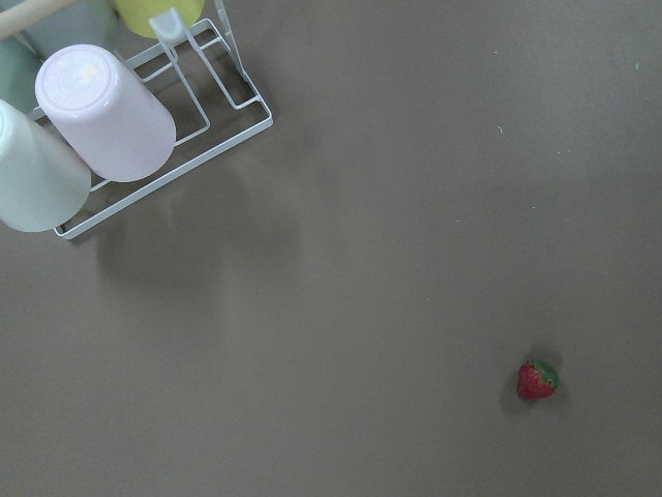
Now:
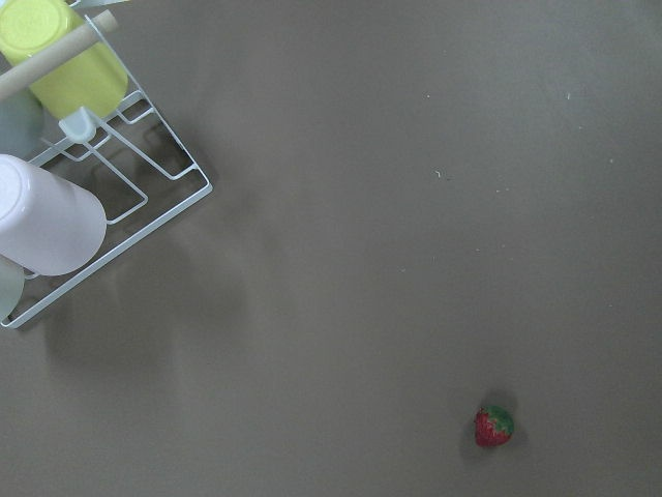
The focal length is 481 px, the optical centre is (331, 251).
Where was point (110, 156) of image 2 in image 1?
[173, 82]
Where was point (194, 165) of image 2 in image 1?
[258, 96]
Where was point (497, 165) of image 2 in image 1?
[559, 126]
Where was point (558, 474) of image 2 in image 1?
[596, 433]
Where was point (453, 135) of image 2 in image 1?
[518, 92]
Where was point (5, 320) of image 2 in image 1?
[58, 229]
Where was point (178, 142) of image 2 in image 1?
[243, 73]
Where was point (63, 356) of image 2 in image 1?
[114, 272]
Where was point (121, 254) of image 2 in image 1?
[178, 178]
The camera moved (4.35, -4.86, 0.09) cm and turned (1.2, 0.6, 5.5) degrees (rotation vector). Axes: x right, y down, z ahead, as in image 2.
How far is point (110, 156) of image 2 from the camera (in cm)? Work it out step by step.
In image 1: (173, 82)
Lens distortion: small
Corrected for the turn = (173, 82) rotated by (-1.2, -0.6, -5.5) degrees = (154, 109)
Parallax in y = 109 - 156 = -47 px
Pixels from centre = 109 - 251 = -142 px
Depth = (focal length * move down - pixels from centre * move ahead) / parallax = (481 * (-4.86) - (-142) * 0.09) / (-47) = (-2337.66 - (-12.78)) / (-47) = -2324.88 / (-47) = 49.5 cm
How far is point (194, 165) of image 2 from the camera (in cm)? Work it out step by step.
In image 1: (258, 96)
Lens distortion: small
Corrected for the turn = (258, 96) rotated by (-1.2, -0.6, -5.5) degrees = (239, 115)
Parallax in y = 115 - 165 = -50 px
Pixels from centre = 115 - 251 = -136 px
Depth = (focal length * move down - pixels from centre * move ahead) / parallax = (481 * (-4.86) - (-136) * 0.09) / (-50) = (-2337.66 - (-12.24)) / (-50) = -2325.42 / (-50) = 46.5 cm
